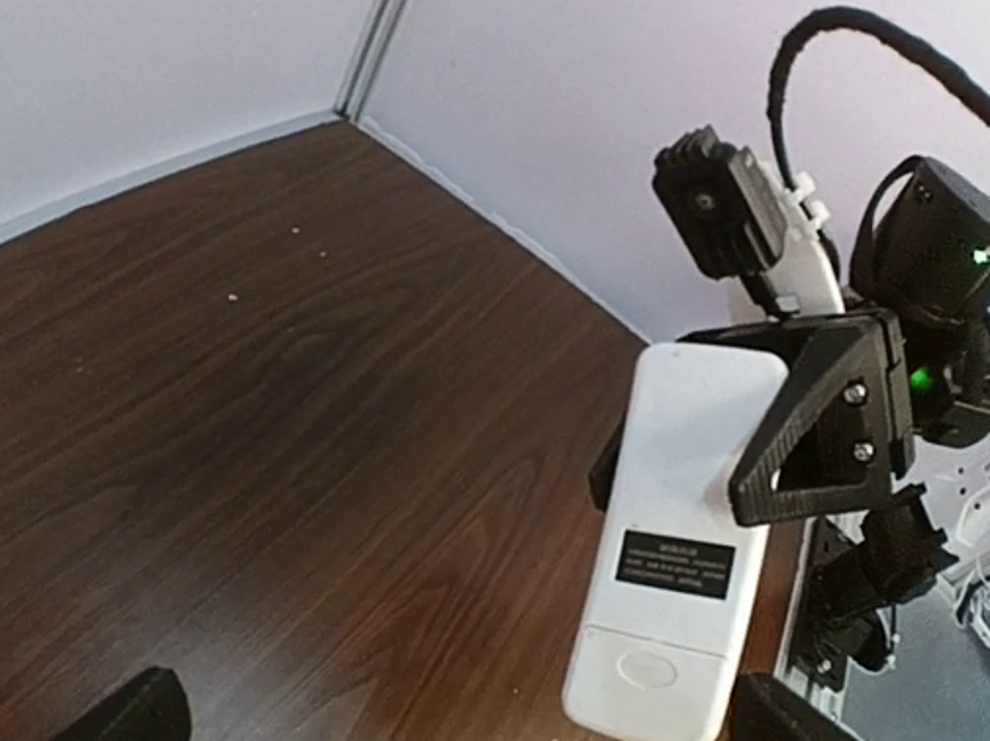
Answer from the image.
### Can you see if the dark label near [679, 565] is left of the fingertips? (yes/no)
No.

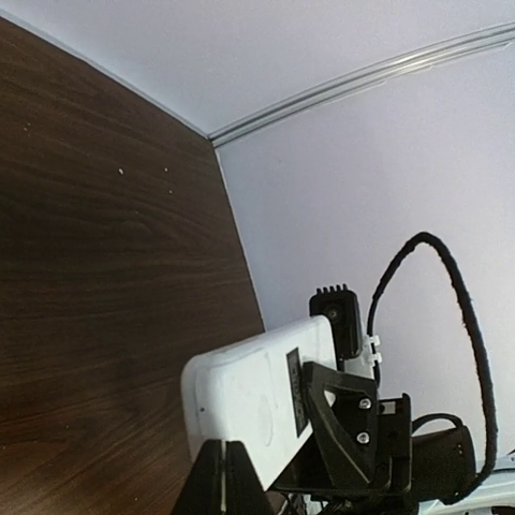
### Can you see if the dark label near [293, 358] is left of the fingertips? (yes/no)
No.

